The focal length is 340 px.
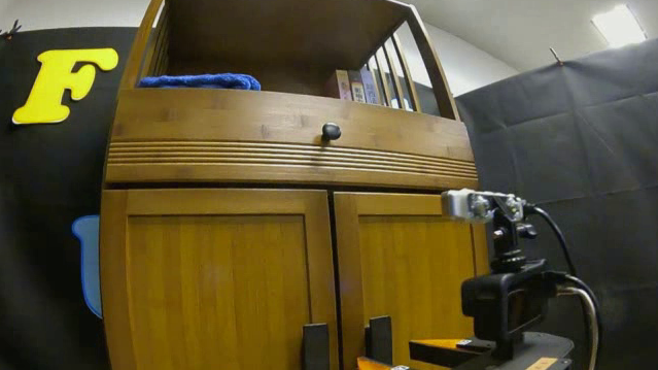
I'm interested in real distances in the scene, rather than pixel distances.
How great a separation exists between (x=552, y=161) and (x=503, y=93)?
1.423 ft

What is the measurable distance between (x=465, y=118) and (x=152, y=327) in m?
1.547

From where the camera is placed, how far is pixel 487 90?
139.4cm

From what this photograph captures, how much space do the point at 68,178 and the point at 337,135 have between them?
70.9cm

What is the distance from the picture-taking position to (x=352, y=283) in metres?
0.404

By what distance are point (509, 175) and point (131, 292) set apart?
1.375 metres

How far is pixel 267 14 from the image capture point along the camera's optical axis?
740 millimetres

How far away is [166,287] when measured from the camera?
0.322m

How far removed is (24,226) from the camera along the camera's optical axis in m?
0.559

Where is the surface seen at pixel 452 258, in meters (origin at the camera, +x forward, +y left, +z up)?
(0.481, -0.197, -0.123)

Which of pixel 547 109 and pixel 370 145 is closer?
pixel 370 145

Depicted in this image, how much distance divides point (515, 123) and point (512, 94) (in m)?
0.164

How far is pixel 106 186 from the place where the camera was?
1.086 ft

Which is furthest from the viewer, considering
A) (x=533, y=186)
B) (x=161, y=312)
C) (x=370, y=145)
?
(x=533, y=186)

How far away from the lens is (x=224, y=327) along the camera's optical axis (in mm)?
334

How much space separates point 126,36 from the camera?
0.871 metres

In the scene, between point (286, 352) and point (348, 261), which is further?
point (348, 261)

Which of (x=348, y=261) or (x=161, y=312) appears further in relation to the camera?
(x=348, y=261)

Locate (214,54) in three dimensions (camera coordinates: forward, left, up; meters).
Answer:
(0.857, 0.316, 0.445)

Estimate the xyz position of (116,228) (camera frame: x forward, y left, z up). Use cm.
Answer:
(31.5, 24.0, -4.9)

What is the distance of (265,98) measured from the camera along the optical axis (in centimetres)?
45.0

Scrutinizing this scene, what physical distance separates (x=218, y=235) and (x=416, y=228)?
0.277 m

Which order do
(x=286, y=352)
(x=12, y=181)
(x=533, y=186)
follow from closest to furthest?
1. (x=286, y=352)
2. (x=12, y=181)
3. (x=533, y=186)
